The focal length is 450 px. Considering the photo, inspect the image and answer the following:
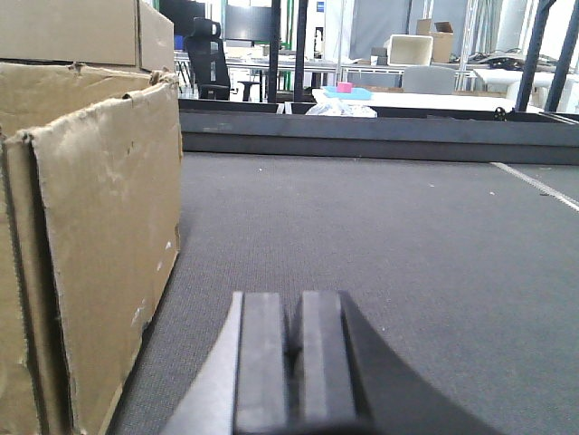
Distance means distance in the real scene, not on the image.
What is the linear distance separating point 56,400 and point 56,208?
0.298ft

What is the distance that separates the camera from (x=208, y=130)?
0.878 metres

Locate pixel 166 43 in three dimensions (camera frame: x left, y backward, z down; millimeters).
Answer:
(273, -1015, -359)

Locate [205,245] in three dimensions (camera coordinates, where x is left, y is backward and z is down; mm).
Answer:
(94, -512, 50)

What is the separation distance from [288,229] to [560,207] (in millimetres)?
440

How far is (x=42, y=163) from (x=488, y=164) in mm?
897

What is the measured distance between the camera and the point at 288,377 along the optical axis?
82 mm

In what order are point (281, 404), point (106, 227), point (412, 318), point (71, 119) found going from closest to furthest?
point (281, 404) → point (71, 119) → point (106, 227) → point (412, 318)

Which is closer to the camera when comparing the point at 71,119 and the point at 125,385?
the point at 71,119

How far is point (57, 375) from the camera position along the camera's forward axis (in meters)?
0.199

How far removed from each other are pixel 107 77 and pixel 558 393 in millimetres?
450

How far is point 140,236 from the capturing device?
0.308m

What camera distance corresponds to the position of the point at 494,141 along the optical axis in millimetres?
913

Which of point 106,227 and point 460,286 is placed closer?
point 106,227

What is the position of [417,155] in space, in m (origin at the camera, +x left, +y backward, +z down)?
(-0.267, -0.917, -0.095)

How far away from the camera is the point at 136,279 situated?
12.05 inches

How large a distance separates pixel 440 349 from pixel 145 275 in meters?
0.239

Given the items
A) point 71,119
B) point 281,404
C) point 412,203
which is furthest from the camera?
point 412,203

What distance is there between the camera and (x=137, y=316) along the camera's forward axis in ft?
1.049

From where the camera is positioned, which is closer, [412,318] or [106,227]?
[106,227]

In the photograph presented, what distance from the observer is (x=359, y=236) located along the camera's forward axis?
0.556 metres

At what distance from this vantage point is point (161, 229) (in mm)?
380

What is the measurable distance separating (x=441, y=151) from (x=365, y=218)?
392 millimetres
